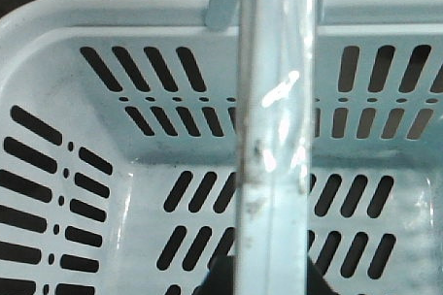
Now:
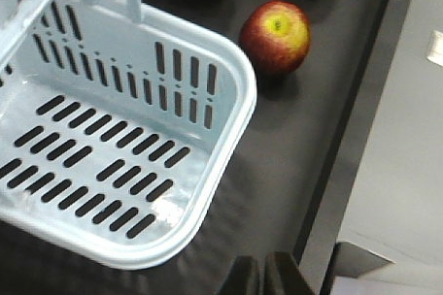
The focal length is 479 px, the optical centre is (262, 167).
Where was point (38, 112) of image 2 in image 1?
[168, 206]
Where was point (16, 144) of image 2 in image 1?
[160, 264]
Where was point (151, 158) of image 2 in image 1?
[345, 212]
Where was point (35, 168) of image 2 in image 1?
[200, 290]
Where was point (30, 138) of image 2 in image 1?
[176, 248]
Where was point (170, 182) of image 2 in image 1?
[391, 238]
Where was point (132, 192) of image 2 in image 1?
[345, 273]
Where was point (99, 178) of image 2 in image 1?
hidden
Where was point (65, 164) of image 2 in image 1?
hidden
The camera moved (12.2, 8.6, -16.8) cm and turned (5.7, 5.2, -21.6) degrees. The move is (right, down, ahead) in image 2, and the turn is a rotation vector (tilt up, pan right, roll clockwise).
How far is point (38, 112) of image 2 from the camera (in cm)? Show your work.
Same point in image 1: (168, 206)
Lens distortion: small
With the camera's turn undone = (168, 206) rotated by (-5.7, -5.2, 21.6) degrees = (105, 208)
Parallax in y = 208 − 112 = 96 px
Pixels from centre = 208 − 167 = 41 px
Depth = (focal length × move down − pixels from centre × move ahead) ÷ parallax = (479 × 8.6 − 41 × (-16.8)) ÷ 96 = (4119.4 − (-688.8)) ÷ 96 = 4808.2 ÷ 96 = 50.1 cm
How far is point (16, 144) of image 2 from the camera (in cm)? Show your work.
Same point in image 1: (160, 264)
Lens distortion: small
With the camera's turn undone = (160, 264) rotated by (-5.7, -5.2, 21.6) degrees = (72, 262)
Parallax in y = 262 − 144 = 118 px
Pixels from centre = 262 − 167 = 95 px
Depth = (focal length × move down − pixels from centre × move ahead) ÷ parallax = (479 × 8.6 − 95 × (-16.8)) ÷ 118 = (4119.4 − (-1596)) ÷ 118 = 5715.4 ÷ 118 = 48.4 cm
